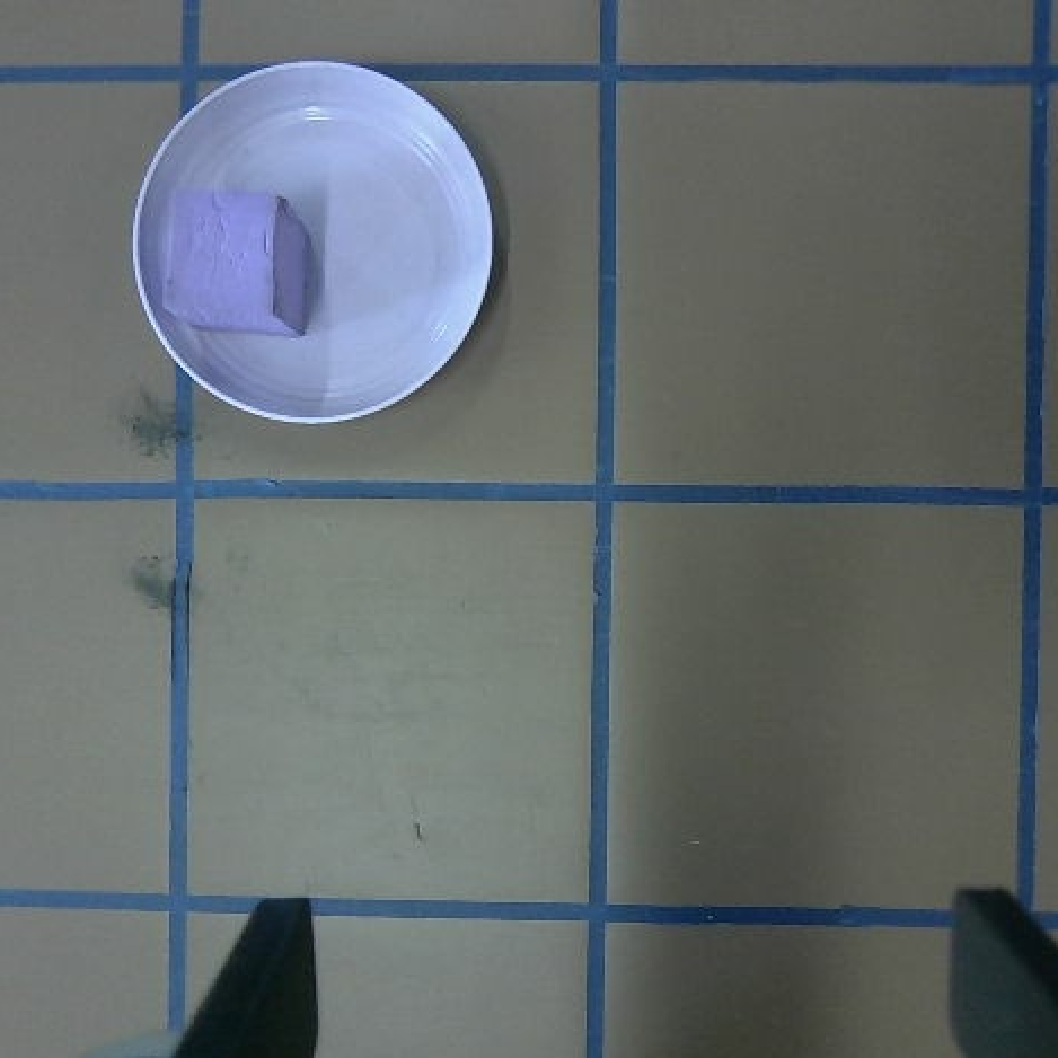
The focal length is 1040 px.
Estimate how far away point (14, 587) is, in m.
0.60
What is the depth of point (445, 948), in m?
0.59
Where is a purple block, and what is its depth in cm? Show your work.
Position in the image: (237, 242)
Endpoints: (168, 260), (306, 265)
Apparent size = sqrt((306 - 168)**2 + (265 - 260)**2) = 138 px
Real size ~ 7.2 cm
Distance = focal length * real size / apparent size = 1040 * 7.2 / 138 = 54.3 cm
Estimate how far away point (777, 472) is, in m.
0.59
